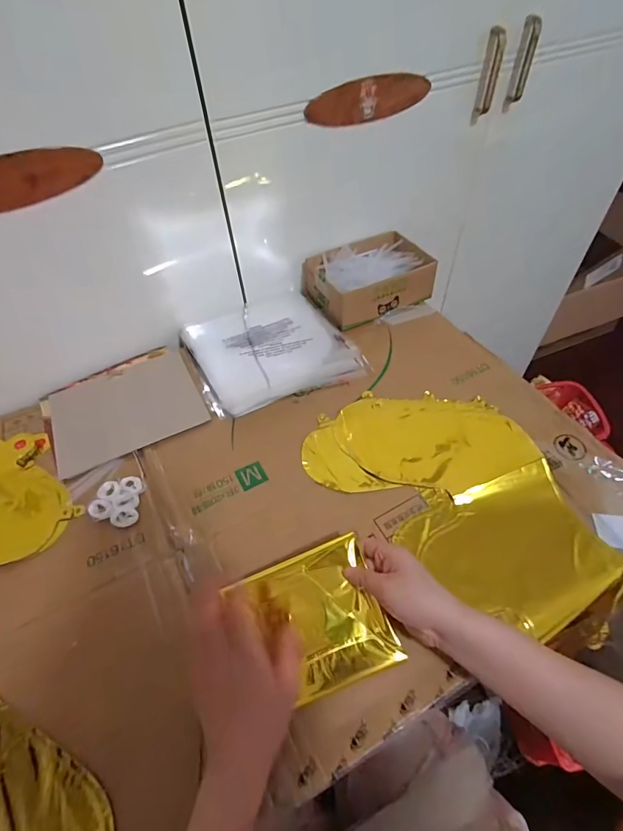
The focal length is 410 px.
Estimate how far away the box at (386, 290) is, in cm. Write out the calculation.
Edge pixels: (310, 301), (432, 257)
Real size ≈ 21.9 cm
Apparent size = √((432 - 310)² + (301 - 257)²) = 130 px
Distance from the camera = focal length × real size / apparent size = 410 × 21.9 / 130 = 69.1 cm
